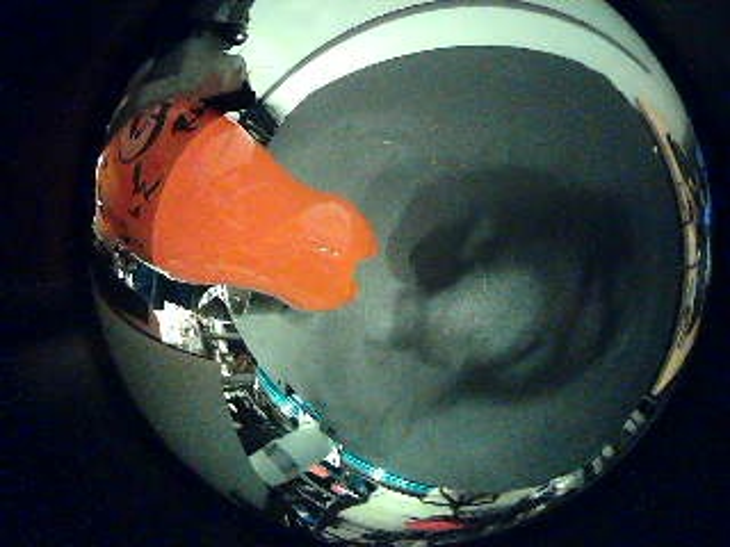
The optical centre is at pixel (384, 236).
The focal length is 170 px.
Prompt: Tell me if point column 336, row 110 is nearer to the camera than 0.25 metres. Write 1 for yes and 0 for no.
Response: 0

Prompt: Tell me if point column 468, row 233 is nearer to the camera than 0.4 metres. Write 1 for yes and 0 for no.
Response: 1

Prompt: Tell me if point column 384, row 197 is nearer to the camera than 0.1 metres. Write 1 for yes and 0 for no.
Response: 0

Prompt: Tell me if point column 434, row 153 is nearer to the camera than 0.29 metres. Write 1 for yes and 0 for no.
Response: 1

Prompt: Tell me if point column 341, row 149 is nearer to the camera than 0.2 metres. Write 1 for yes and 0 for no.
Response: 0

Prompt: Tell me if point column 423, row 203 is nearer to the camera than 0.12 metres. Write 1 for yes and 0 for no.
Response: 0

